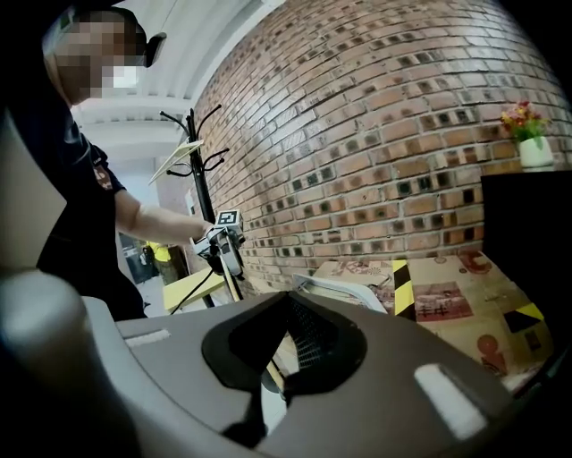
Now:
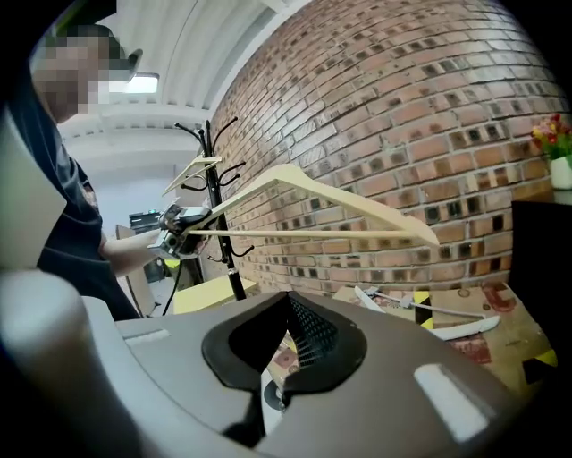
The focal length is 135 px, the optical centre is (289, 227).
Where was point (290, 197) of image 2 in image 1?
[273, 180]
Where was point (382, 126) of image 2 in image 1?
[357, 111]
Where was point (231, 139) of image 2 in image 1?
[213, 128]
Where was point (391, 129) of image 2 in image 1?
[365, 114]
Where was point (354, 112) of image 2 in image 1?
[332, 99]
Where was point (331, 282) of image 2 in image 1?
[315, 258]
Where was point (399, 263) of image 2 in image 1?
[376, 235]
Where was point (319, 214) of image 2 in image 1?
[301, 194]
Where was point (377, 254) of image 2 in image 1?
[356, 228]
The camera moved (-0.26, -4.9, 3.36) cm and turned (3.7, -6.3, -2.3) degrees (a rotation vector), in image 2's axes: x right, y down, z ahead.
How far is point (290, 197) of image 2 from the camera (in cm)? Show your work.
In image 1: (273, 180)
Lens distortion: small
With the camera's turn undone = (273, 180) rotated by (-3.7, 6.3, 2.3) degrees = (290, 190)
Disparity in y = 190 - 197 = -7 px, too small to triangulate
Depth by eye ≈ 61.8 cm
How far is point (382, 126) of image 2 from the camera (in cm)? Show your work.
In image 1: (357, 111)
Lens distortion: too large to triangulate
Depth by eye ≈ 31.1 cm
